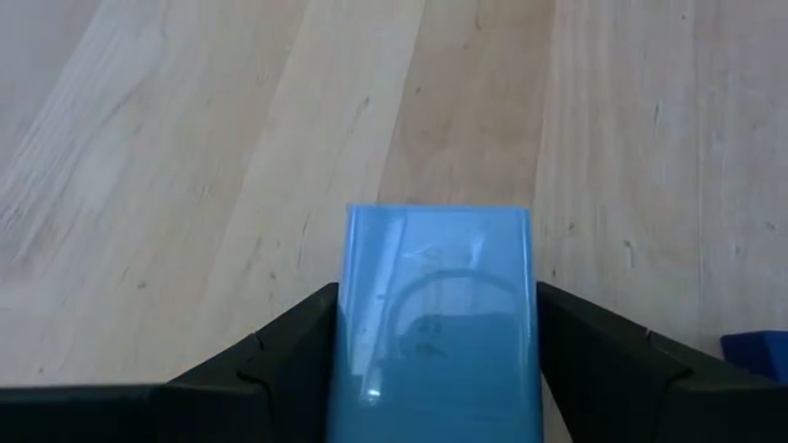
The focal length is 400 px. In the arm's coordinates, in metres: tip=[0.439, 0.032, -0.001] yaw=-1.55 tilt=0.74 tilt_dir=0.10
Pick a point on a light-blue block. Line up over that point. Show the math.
Light-blue block: at (436, 380)
Spot straight below the gripper: (434, 295)
Error right in the picture ~ 0.000 m
Error up in the picture ~ -0.022 m
Picture right, in the arm's axes = (cos(yaw), sin(yaw)) = (cos(-1.55), sin(-1.55)) = (0.021, -1.000)
Picture up, in the arm's axes = (-sin(yaw), cos(yaw)) = (1.000, 0.021)
Move = error right * picture right + error up * picture up = 0.000 * (0.021, -1.000) + (-0.022) * (1.000, 0.021) = (-0.022, 0.000) m
New position = tip + move = (0.439, 0.032) + (-0.022, 0.000) = (0.417, 0.032) m
Length of the move = sqrt((-0.022)**2 + 0.000**2) = 0.022 m
Lined up already (within 0.02 m)? 0.022 >= 0.02, so no
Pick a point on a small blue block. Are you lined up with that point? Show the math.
Small blue block: at (754, 350)
Spot straight below the gripper: (434, 295)
Error right in the picture ~ 0.071 m
Error up in the picture ~ -0.016 m
Picture right, in the arm's axes = (cos(yaw), sin(yaw)) = (cos(-1.55), sin(-1.55)) = (0.021, -1.000)
Picture up, in the arm's axes = (-sin(yaw), cos(yaw)) = (1.000, 0.021)
Move = error right * picture right + error up * picture up = 0.071 * (0.021, -1.000) + (-0.016) * (1.000, 0.021) = (-0.015, -0.071) m
New position = tip + move = (0.439, 0.032) + (-0.015, -0.071) = (0.424, -0.039) m
Length of the move = sqrt((-0.015)**2 + (-0.071)**2) = 0.073 m
Lined up (within 0.02 m)? 0.073 >= 0.02, so no
